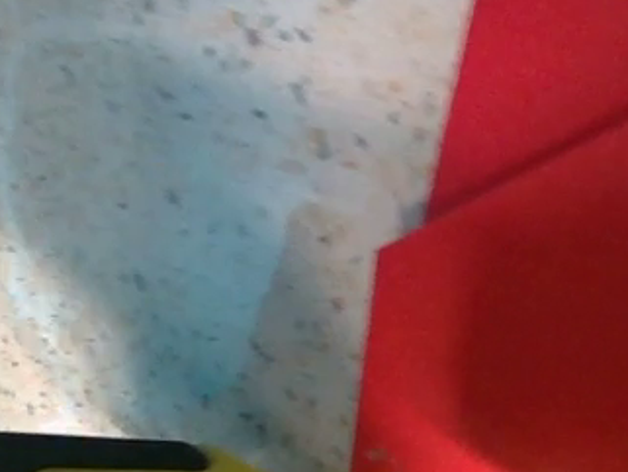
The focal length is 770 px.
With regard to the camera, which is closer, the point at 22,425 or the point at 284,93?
the point at 284,93

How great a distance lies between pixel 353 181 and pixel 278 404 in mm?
49

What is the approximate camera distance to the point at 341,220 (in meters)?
0.114

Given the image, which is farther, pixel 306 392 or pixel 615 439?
pixel 306 392

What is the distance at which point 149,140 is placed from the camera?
0.487 ft

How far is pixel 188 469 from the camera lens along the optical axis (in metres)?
0.126

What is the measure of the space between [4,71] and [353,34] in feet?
0.387

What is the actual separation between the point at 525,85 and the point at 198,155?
6.9 cm

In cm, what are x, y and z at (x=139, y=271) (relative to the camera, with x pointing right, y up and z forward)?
(-3.6, -0.7, 16.4)

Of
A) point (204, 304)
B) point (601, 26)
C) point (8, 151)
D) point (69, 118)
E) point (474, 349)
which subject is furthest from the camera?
point (8, 151)

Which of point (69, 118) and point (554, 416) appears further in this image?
point (69, 118)

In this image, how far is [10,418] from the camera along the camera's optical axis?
10.00 inches

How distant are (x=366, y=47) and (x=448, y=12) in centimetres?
1.4

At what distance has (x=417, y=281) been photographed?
0.337 ft

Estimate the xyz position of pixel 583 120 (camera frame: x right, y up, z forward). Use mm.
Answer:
(29, 12, 81)

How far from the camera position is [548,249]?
0.280ft

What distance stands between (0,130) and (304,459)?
0.394ft

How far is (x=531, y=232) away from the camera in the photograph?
0.285 ft

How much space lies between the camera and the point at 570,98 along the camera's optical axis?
0.267ft

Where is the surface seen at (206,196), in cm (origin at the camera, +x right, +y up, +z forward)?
(-1.9, 0.7, 13.9)

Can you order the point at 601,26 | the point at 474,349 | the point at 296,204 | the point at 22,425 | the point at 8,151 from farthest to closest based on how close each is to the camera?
the point at 22,425, the point at 8,151, the point at 296,204, the point at 474,349, the point at 601,26

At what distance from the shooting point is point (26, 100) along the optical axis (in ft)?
0.606
